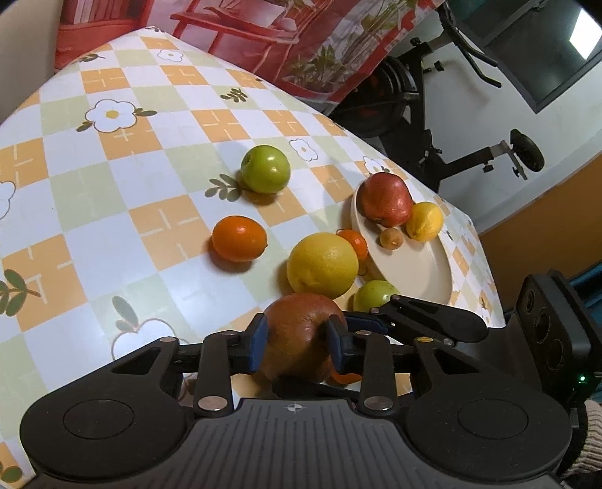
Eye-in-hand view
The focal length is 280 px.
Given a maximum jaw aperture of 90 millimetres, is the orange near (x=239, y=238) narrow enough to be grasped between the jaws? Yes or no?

Yes

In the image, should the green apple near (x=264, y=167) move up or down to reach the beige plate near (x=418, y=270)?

down

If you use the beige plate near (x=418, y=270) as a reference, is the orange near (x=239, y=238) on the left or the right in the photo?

left

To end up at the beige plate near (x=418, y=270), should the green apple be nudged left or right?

right

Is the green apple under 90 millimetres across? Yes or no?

Yes

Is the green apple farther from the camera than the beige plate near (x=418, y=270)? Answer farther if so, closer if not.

closer

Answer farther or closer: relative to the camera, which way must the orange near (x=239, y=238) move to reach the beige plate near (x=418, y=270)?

farther

